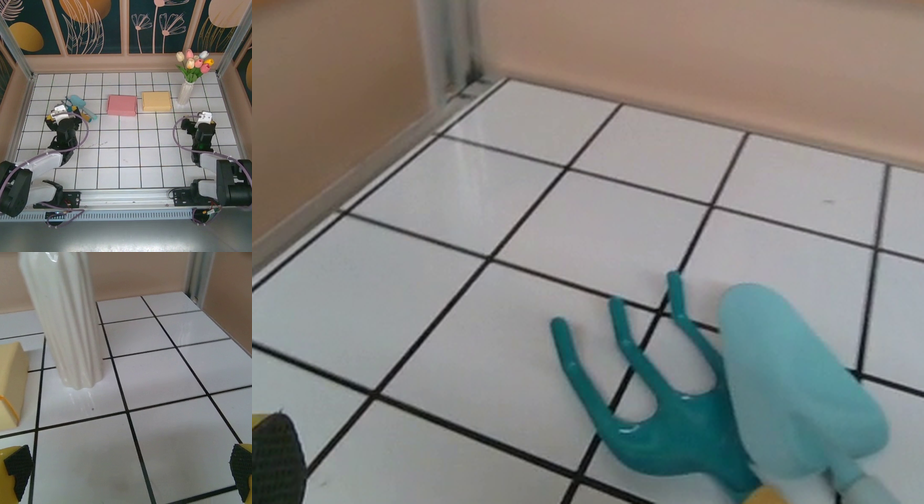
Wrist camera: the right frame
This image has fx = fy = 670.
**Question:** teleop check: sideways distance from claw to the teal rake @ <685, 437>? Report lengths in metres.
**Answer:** right: 0.026

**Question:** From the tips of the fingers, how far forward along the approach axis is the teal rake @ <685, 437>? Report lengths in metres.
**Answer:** 0.135

